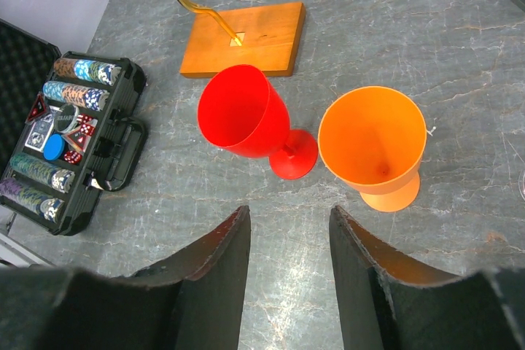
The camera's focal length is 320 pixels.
the red goblet at pixel x=243, y=120 - width:
7.3 cm
